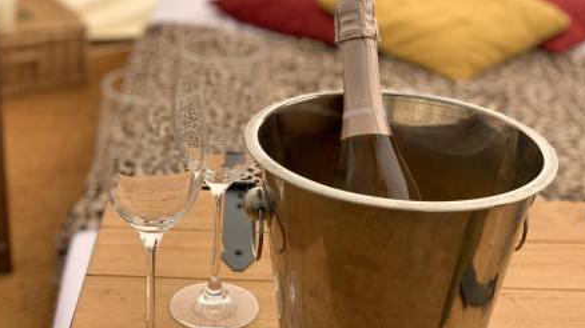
Give the depth of the metal clasp on bucket at [258, 216] relative to the camera.

about 103.2 centimeters

Next: overall length of the metal clasp on bucket at [258, 216].

about 5.9 centimeters

